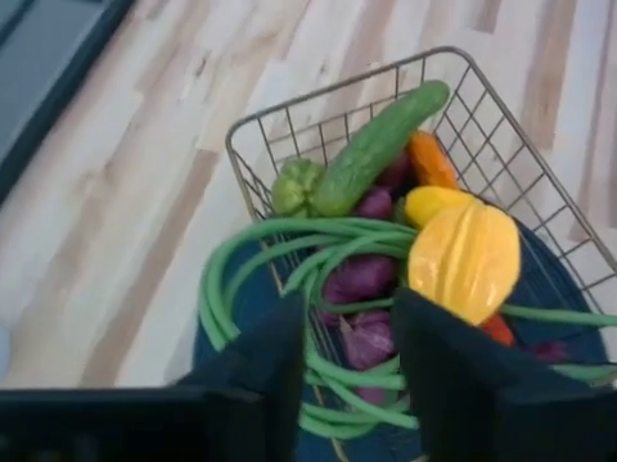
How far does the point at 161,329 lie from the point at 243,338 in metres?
0.37

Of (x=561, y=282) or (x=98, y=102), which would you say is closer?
(x=561, y=282)

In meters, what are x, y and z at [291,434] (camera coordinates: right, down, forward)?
(-0.003, 0.040, 0.081)

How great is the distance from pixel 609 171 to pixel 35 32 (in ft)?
2.50

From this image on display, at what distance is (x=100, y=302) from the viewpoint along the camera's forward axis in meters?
0.43

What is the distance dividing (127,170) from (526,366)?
50.2 cm

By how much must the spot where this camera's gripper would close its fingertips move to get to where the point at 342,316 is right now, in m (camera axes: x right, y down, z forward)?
(0.017, 0.050, 0.230)

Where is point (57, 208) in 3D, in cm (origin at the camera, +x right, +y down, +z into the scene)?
(-29.1, -2.6, 48.0)

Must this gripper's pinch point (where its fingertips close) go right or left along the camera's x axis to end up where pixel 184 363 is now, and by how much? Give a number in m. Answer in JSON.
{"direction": "left", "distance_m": 0.131}

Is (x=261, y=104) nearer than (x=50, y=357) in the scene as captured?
No

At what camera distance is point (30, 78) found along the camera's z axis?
22.01 inches

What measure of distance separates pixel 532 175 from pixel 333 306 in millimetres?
273

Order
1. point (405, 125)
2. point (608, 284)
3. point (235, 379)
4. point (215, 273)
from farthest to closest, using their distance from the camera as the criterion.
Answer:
1. point (608, 284)
2. point (405, 125)
3. point (215, 273)
4. point (235, 379)

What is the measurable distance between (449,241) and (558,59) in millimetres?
354

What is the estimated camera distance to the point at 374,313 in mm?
335

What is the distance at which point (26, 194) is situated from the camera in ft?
1.61

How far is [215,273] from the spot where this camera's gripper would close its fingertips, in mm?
165

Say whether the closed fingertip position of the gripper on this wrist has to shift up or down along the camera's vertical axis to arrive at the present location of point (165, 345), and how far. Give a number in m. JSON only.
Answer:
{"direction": "down", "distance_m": 0.093}

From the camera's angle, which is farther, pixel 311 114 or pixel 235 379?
pixel 311 114

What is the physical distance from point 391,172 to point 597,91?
297mm

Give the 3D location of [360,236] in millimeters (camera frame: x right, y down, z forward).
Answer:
(39, 4, 313)

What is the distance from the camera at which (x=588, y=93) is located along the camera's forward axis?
1.569 feet

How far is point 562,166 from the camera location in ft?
1.46

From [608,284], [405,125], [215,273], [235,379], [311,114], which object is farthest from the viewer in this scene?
[311,114]

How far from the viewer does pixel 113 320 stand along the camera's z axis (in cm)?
42.4

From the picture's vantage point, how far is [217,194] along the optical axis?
0.47m

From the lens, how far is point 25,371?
0.41 m
